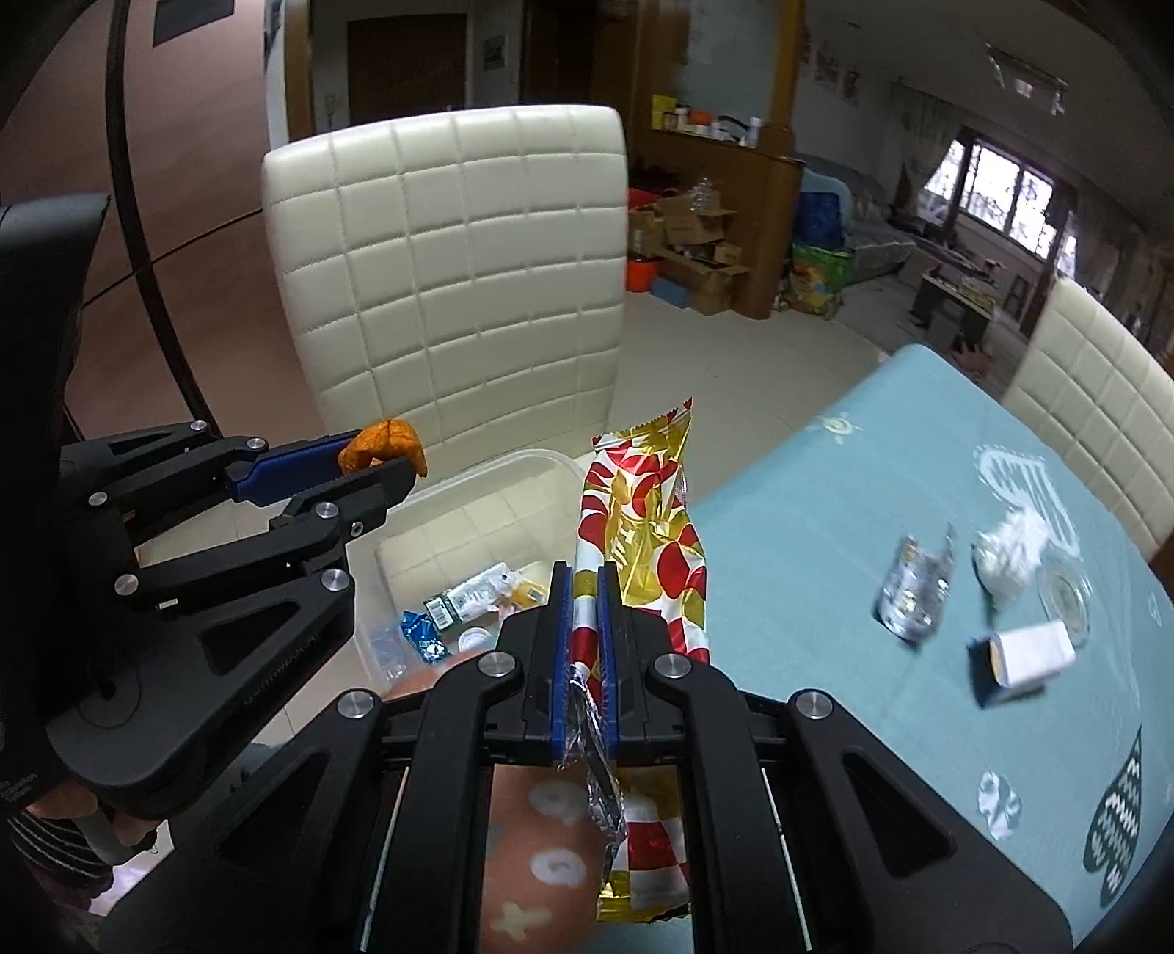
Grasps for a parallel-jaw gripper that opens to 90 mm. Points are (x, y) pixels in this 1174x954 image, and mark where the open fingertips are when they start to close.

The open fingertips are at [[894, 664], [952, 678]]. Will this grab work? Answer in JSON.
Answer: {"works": false, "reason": "misses"}

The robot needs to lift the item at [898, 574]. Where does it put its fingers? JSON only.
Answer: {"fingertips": [[886, 579], [956, 610]]}

